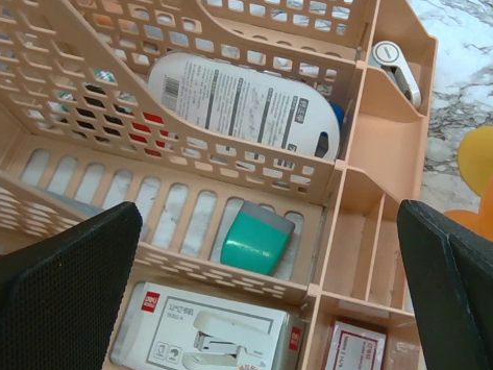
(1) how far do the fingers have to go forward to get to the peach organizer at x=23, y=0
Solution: Approx. 10.8 centimetres
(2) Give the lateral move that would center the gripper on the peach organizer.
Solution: 11.6 centimetres to the left
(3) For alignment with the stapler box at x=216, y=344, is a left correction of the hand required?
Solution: Yes
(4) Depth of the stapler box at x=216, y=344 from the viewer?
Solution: Approx. 26.4 centimetres
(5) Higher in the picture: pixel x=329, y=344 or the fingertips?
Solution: The fingertips
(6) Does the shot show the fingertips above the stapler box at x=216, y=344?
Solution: Yes
